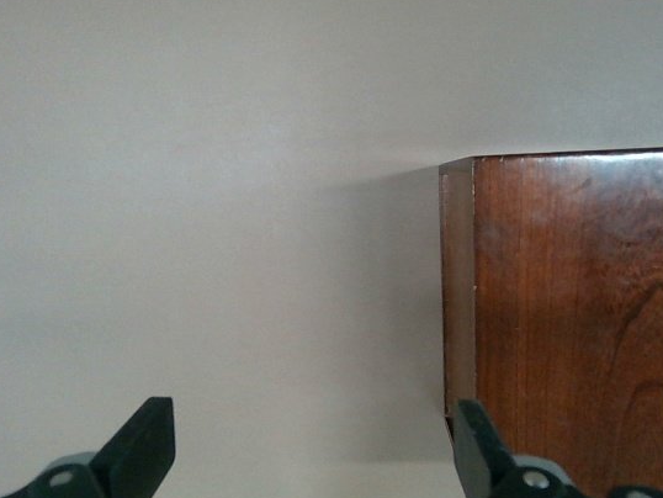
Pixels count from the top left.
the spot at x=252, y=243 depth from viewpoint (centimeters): 65
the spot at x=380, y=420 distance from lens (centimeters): 66
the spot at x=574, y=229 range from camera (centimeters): 40
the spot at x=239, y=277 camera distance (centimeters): 66
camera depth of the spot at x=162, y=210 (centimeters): 65
